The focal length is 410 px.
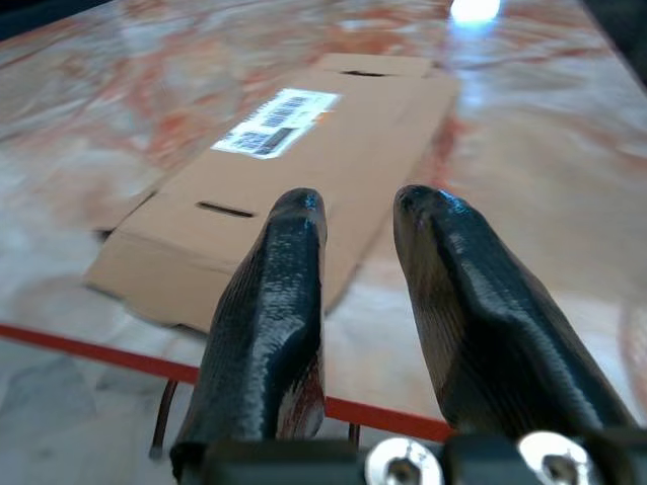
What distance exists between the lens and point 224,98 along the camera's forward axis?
37.0 cm

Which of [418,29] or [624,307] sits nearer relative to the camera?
[624,307]

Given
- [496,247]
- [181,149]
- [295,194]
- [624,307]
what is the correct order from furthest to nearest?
[181,149] → [624,307] → [295,194] → [496,247]

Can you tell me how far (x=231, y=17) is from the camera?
638mm

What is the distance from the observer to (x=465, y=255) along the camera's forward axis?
66mm

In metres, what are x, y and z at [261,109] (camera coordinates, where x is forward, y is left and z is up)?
(0.307, 0.047, 0.099)

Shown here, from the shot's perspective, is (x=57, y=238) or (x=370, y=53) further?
(x=370, y=53)

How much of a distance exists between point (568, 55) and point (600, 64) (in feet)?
0.105

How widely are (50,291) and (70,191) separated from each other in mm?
101

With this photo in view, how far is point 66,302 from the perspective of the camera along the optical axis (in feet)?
0.627

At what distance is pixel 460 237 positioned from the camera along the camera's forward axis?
6.9 centimetres

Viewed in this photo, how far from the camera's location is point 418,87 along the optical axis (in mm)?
307

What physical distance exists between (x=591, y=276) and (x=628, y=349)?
0.036 meters

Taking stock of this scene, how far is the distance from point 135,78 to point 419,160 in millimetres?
352

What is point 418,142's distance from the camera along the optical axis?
0.848ft

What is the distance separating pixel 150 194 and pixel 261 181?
0.212ft

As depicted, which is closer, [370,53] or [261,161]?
[261,161]

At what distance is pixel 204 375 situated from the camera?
0.064 metres

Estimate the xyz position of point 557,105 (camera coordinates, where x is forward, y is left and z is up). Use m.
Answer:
(0.295, -0.169, 0.099)

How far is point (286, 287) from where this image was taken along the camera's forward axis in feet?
0.202

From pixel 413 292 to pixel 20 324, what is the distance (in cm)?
18.4

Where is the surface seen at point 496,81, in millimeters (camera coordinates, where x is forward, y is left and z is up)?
(339, -143, 133)

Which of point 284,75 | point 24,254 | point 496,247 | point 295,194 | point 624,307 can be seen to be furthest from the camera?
point 284,75
